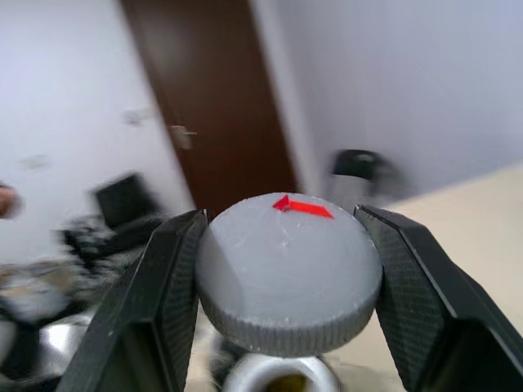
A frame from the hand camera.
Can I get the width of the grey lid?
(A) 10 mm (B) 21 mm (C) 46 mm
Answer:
(C) 46 mm
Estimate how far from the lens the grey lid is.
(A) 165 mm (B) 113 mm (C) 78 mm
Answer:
(C) 78 mm
